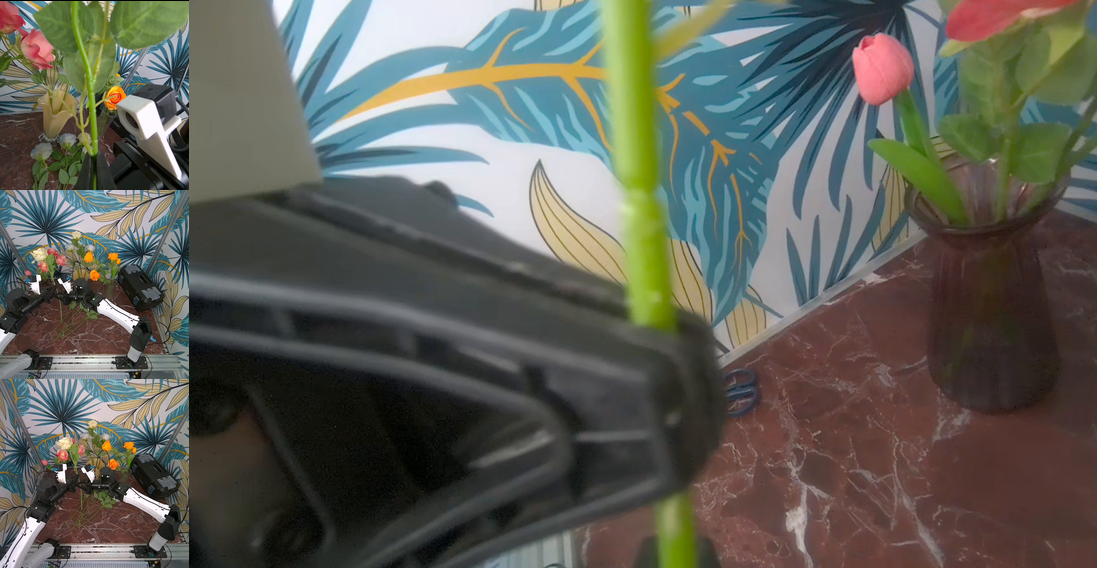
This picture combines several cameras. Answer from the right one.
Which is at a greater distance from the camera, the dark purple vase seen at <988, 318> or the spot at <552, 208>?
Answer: the spot at <552, 208>
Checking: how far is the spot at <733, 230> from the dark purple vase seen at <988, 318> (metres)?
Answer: 0.308 metres
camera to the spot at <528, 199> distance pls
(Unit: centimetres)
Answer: 50.9 centimetres
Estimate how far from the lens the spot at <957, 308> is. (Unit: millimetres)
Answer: 349 millimetres
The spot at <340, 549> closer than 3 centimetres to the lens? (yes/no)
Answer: no
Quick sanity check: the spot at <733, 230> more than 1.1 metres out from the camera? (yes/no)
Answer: no
